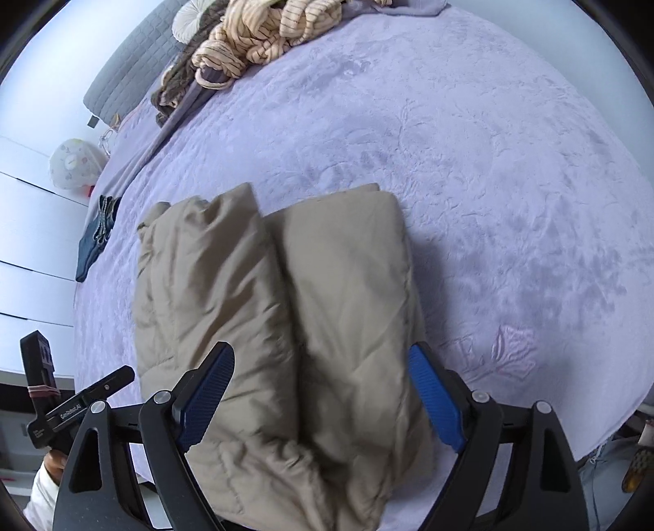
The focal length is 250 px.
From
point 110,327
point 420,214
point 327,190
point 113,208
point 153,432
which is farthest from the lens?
point 113,208

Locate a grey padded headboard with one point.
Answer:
[135, 61]

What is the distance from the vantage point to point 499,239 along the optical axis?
17.9cm

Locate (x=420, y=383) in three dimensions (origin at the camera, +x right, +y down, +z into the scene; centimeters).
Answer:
(4.3, 4.5, 9.5)

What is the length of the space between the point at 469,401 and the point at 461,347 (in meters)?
0.129

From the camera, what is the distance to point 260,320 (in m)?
0.163

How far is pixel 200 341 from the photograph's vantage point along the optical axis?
6.47 inches

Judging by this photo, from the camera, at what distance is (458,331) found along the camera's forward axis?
0.180m

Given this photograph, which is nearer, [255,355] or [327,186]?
[255,355]

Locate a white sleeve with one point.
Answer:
(41,490)

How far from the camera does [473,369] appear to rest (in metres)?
0.166

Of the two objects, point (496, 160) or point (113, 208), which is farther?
point (113, 208)

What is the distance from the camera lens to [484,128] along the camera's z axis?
19.5 cm

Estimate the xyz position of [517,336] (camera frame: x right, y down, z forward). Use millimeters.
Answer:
(163, 48, 156)

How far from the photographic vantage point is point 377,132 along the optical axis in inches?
9.96

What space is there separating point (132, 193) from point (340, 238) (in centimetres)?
78.9

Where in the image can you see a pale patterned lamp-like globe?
(73, 163)

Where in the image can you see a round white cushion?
[188,20]

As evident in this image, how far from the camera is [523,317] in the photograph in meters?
0.156

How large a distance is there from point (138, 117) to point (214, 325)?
1.548 m

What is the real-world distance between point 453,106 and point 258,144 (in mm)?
286
